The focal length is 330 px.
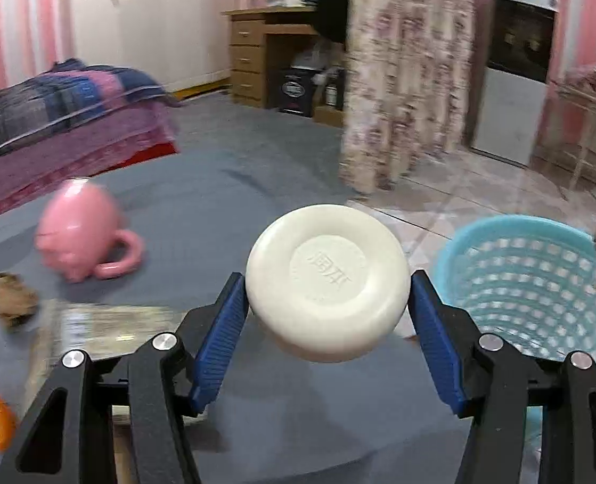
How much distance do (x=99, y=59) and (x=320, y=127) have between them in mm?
1746

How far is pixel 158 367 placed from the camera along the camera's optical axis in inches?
2.70

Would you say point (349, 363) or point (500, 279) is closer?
point (349, 363)

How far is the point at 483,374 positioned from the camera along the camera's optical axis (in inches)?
2.58

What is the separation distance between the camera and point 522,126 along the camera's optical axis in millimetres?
1348

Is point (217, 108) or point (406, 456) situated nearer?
point (406, 456)

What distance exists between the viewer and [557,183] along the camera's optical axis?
4.366ft

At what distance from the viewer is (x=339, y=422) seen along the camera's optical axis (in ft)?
0.562

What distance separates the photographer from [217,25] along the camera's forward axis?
2.409 metres

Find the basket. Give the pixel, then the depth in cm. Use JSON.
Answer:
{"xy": [530, 274], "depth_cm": 32.3}

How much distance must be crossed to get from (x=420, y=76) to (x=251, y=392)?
1.216 metres

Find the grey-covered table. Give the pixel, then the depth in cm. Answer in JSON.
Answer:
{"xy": [274, 417], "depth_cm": 17.5}

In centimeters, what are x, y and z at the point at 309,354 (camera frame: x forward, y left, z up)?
(10.6, -0.3, -3.8)

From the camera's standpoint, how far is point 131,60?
2026mm

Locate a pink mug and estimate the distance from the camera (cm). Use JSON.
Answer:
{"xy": [84, 231], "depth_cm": 23.9}

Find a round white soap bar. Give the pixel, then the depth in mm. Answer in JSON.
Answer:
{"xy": [327, 282], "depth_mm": 110}

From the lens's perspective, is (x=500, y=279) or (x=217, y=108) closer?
(x=500, y=279)

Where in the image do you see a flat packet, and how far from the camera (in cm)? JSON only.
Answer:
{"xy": [114, 328], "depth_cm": 20.1}

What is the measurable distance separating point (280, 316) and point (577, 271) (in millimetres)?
366

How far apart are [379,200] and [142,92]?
0.990 m

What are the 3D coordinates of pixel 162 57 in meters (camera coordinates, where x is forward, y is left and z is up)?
(2.209, 1.142, 1.443)

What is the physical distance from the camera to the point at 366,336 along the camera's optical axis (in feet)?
0.337
